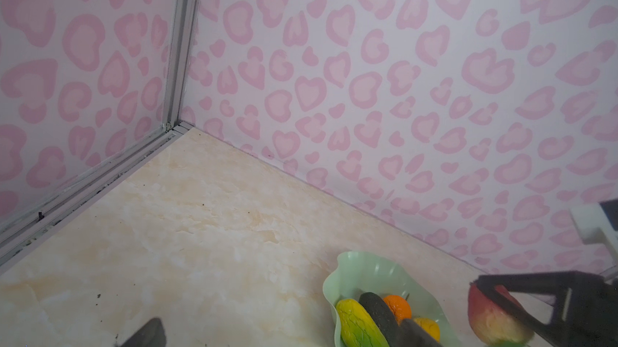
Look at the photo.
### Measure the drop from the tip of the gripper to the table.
0.230 meters

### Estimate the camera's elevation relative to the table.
0.321 meters

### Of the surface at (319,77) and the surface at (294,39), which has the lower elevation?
The surface at (319,77)

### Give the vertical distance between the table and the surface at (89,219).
0.000 meters

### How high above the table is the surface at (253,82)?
0.147 meters

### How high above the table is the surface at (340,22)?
0.321 meters

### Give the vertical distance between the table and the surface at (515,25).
0.437 meters

